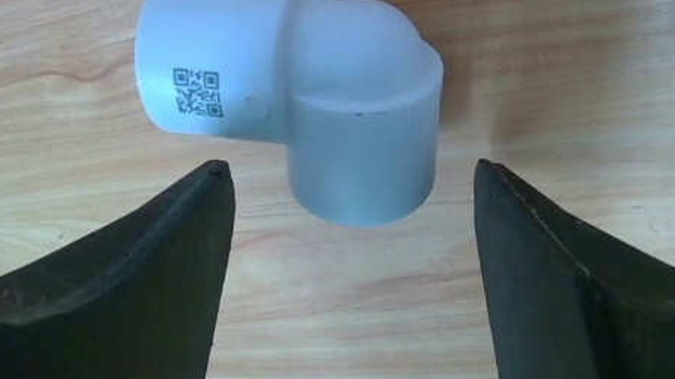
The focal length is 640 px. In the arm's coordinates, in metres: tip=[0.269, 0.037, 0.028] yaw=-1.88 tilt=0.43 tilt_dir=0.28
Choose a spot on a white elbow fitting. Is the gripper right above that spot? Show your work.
White elbow fitting: at (279, 62)
Spot straight below the gripper: (327, 172)
Offset right in the picture ≈ -0.003 m
Offset up in the picture ≈ 0.038 m
Picture right, in the arm's axes = (cos(yaw), sin(yaw)) = (cos(-1.88), sin(-1.88)) = (-0.304, -0.953)
Picture up, in the arm's axes = (-sin(yaw), cos(yaw)) = (0.953, -0.304)
Move = offset right × picture right + offset up × picture up = -0.003 × (-0.304, -0.953) + 0.038 × (0.953, -0.304) = (0.037, -0.009) m
Goal = tip + move = (0.269, 0.037) + (0.037, -0.009) = (0.306, 0.028) m
Distance to move = √(0.037² + (-0.009)²) = 0.038 m
Lined up (within 0.02 m)? 0.038 ≥ 0.02, so no
